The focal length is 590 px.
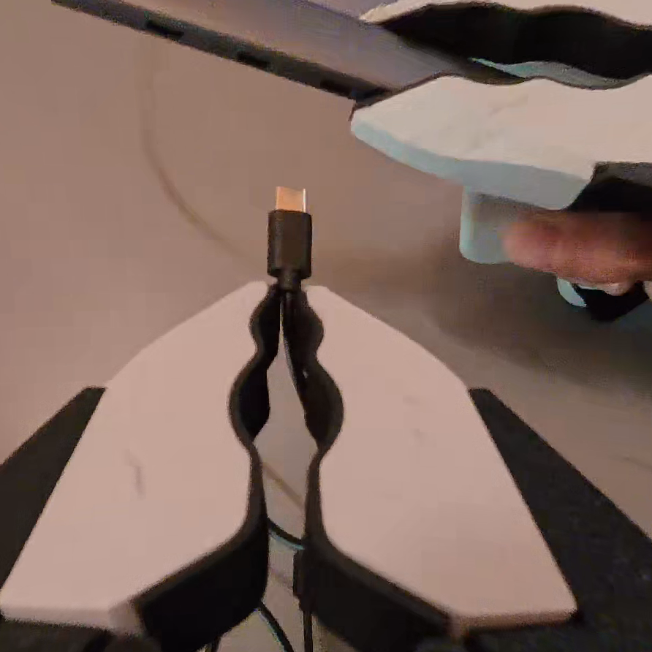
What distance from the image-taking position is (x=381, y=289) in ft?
0.85

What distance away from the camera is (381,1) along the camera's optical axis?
306 millimetres

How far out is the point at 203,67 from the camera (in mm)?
293

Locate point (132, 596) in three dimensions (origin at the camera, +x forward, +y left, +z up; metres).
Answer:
(0.062, 0.021, -0.030)

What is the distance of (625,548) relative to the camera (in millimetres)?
72

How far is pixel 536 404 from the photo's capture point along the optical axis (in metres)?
0.24

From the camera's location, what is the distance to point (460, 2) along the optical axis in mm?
152

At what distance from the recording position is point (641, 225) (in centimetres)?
15.7

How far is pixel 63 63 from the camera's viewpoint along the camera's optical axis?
0.29 m

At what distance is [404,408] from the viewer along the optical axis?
0.09 m
